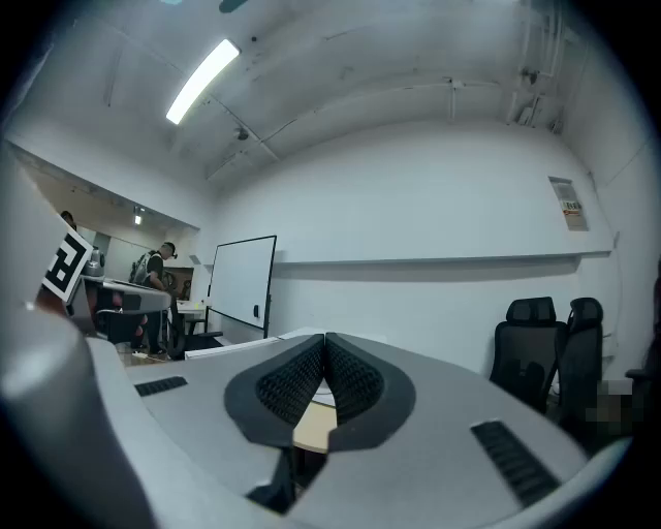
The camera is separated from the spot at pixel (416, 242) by 3 feet.
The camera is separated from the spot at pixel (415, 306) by 3 feet.
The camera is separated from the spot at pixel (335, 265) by 5 feet.
